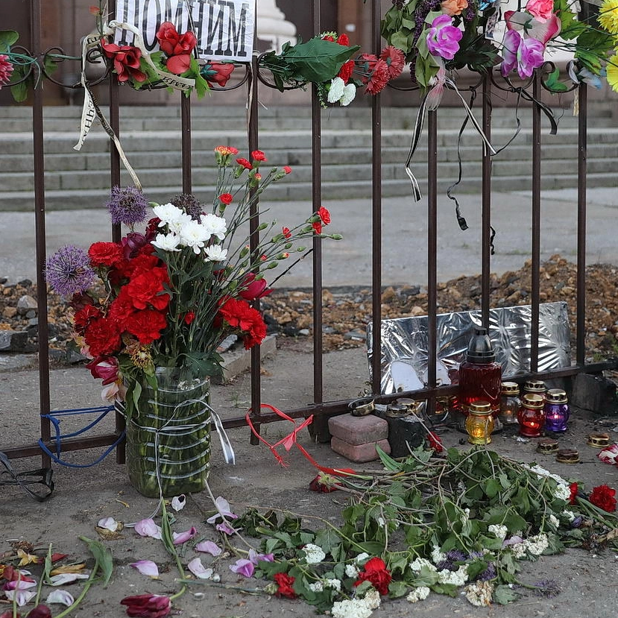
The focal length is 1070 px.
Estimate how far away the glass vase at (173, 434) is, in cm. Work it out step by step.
Endpoints: (167, 370), (167, 497)
Actual size: about 31.9 cm
Size in pixels = 497 - 370 = 127 px
Depth = focal length * actual size / size in pixels = 1070 * 31.9 / 127 = 268.8 cm
